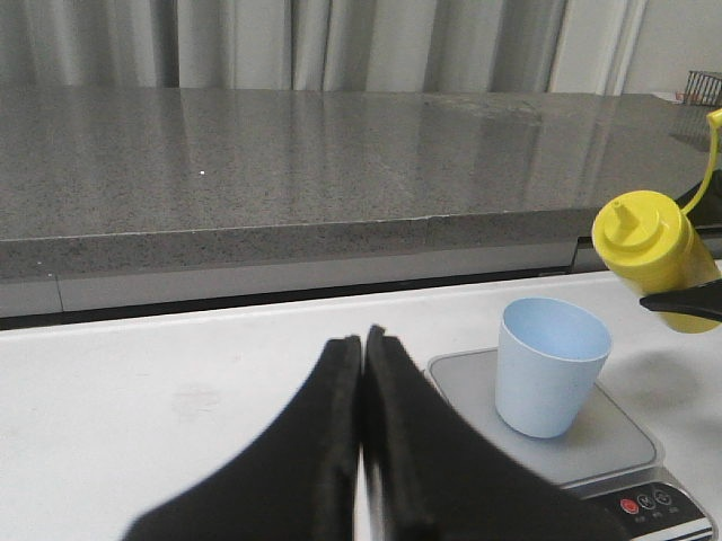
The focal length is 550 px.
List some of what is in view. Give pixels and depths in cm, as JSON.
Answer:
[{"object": "cup", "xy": [551, 366], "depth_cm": 35.8}]

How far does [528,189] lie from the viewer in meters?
0.692

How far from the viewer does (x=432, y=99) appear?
112.0 cm

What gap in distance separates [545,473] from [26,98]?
0.934 meters

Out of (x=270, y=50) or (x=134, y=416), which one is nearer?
(x=134, y=416)

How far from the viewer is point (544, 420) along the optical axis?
38.9 centimetres

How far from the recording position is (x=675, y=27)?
4.195ft

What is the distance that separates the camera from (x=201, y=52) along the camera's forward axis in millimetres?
1045

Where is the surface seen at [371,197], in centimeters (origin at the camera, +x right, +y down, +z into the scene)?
(1.1, -5.4, 62.9)

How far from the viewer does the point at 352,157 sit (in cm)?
75.5

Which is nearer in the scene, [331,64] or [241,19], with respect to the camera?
[241,19]

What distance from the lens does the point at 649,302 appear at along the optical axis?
41.8 cm

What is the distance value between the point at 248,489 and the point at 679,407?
53.6cm

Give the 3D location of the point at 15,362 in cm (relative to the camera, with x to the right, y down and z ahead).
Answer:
(-30.3, 10.2, 48.8)

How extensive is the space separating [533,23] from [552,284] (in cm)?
76.1

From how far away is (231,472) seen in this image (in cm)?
6.9

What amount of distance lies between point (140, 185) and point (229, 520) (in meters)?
0.606

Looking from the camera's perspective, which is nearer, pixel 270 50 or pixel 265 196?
pixel 265 196
